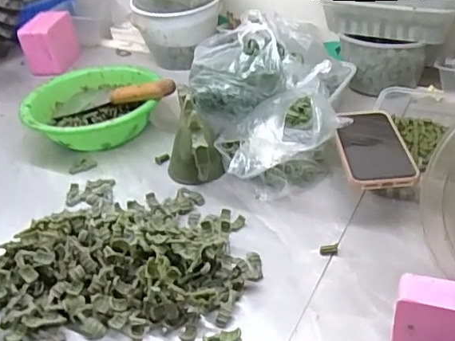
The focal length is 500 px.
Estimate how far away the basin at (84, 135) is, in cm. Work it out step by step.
Edges: (18, 116), (157, 103)
Real size ≈ 21.3 cm
Apparent size = √((157 − 18)² + (116 − 103)²) = 140 px
Distance from the camera = focal length × real size / apparent size = 500 × 21.3 / 140 = 76.1 cm
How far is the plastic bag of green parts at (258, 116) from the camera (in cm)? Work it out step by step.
Edges: (258, 10), (258, 199)
Real size ≈ 25.6 cm
Apparent size = 199 − 10 = 189 px
Distance from the camera = focal length × real size / apparent size = 500 × 25.6 / 189 = 67.7 cm
